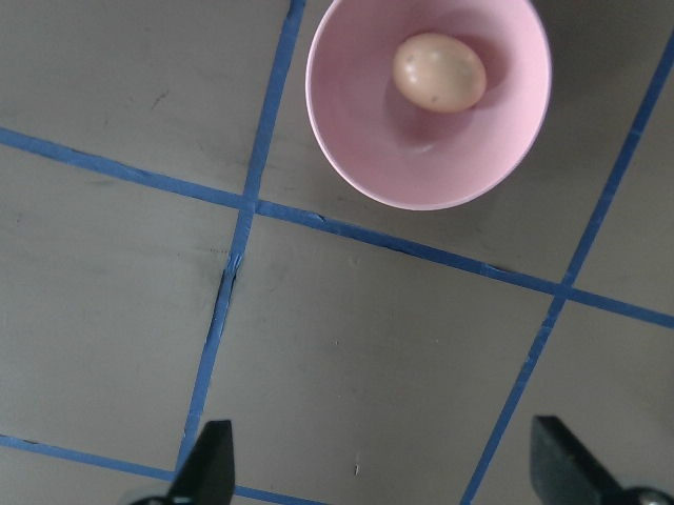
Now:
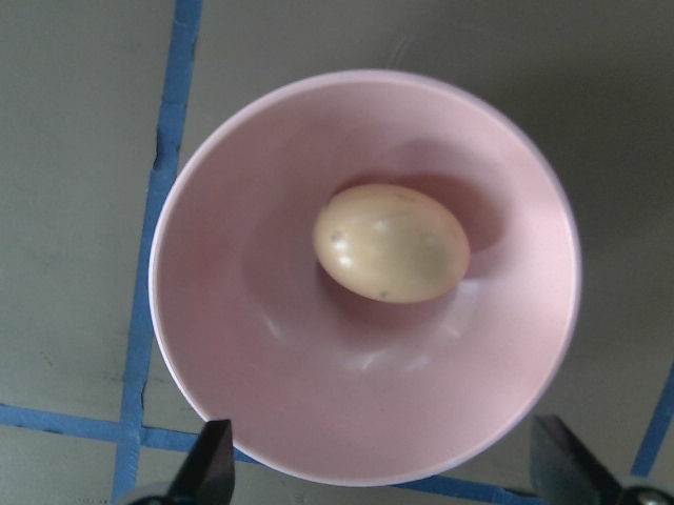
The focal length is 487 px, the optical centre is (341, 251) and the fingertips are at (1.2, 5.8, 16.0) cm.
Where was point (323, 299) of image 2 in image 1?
[387, 117]
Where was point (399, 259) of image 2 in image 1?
[445, 75]
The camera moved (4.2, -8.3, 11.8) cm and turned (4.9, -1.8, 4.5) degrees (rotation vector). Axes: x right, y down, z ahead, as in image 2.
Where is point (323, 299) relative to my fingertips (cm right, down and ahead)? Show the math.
In image 1: (387, 117)
Lens distortion: small
Corrected for the turn = (387, 117) rotated by (-4.9, 1.8, -4.5) degrees = (393, 157)
Disparity in y = 157 − 299 = -142 px
Pixels from centre = 157 − 251 = -94 px
Depth = (focal length × move down − pixels from centre × move ahead) ÷ disparity = (487 × (-8.3) − (-94) × 11.8) ÷ (-142) = (-4042.1 − (-1109.2)) ÷ (-142) = -2932.9 ÷ (-142) = 20.7 cm
Right of the camera = (x − centre x) × depth ÷ focal length = (323 − 341) × 20.7 ÷ 487 = -0.8 cm
Down from the camera = (y − centre y) × depth ÷ focal length = (299 − 251) × 20.7 ÷ 487 = 2.0 cm
Offset = (right, down, depth) − fingertips = (-0.8, 2.0, 20.7) − (1.2, 5.8, 16.0) = (-2.0, -3.8, 4.7) cm
Between the fingers? no
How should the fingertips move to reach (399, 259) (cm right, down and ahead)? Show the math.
In image 1: (445, 75)
Lens distortion: small
Corrected for the turn = (445, 75) rotated by (-4.9, 1.8, -4.5) degrees = (446, 112)
Disparity in y = 112 − 259 = -147 px
Pixels from centre = 112 − 251 = -139 px
Depth = (focal length × move down − pixels from centre × move ahead) ÷ disparity = (487 × (-8.3) − (-139) × 11.8) ÷ (-147) = (-4042.1 − (-1640.2)) ÷ (-147) = -2401.9 ÷ (-147) = 16.3 cm
Right of the camera = (x − centre x) × depth ÷ focal length = (399 − 341) × 16.3 ÷ 487 = 1.9 cm
Down from the camera = (y − centre y) × depth ÷ focal length = (259 − 251) × 16.3 ÷ 487 = 0.3 cm
Offset = (right, down, depth) − fingertips = (1.9, 0.3, 16.3) − (1.2, 5.8, 16.0) = (0.7, -5.5, 0.3) cm
Between the fingers? no
